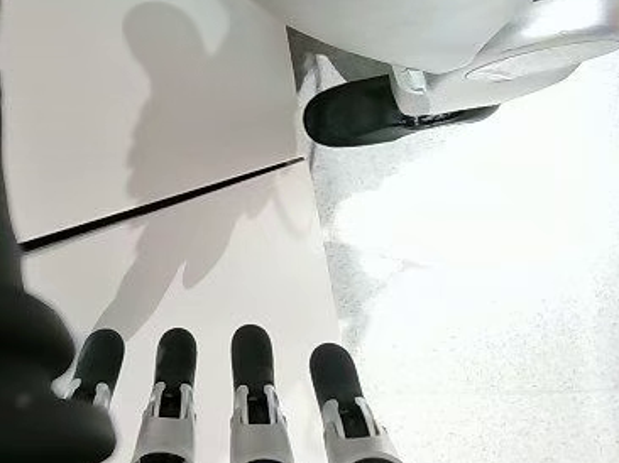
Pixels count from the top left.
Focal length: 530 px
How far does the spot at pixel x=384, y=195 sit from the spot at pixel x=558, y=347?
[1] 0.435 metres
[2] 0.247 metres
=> [2]
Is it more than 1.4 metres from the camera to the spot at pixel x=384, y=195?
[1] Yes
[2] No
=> [2]
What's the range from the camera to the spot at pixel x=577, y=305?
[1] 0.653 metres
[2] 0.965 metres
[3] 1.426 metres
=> [1]
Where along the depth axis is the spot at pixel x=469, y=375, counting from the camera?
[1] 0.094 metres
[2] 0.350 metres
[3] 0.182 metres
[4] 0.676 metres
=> [4]
